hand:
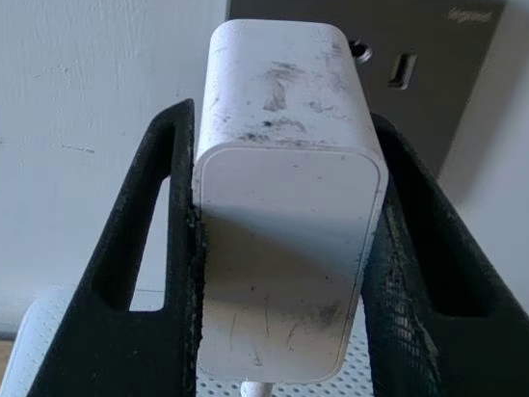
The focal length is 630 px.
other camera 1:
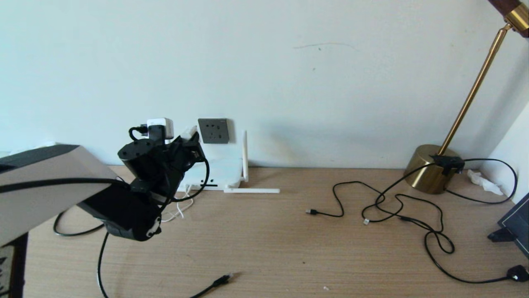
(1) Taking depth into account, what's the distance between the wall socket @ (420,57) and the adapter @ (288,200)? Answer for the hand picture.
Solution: My estimate is 132mm.
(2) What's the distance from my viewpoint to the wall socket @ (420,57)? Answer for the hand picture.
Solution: Looks like 210mm.
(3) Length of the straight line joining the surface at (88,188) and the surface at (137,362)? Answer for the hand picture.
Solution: Straight line: 197mm.
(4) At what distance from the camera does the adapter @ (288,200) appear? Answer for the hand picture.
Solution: That's 97mm.
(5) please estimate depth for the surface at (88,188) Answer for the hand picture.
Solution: 260mm or so.
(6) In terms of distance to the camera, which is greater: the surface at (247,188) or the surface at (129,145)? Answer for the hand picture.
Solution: The more distant is the surface at (129,145).
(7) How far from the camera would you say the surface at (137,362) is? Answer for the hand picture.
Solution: Depth: 74mm.
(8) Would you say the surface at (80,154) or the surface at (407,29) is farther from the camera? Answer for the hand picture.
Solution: The surface at (80,154) is the farther one.
